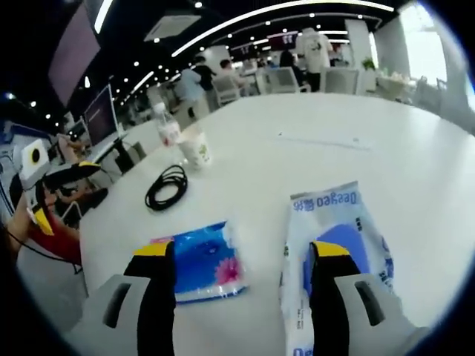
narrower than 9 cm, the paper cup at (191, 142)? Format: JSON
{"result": true}
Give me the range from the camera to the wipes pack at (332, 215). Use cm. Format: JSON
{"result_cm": 16.7}
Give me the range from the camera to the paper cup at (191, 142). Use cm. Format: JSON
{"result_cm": 31.7}
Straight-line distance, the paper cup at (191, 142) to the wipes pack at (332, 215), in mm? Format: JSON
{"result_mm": 289}
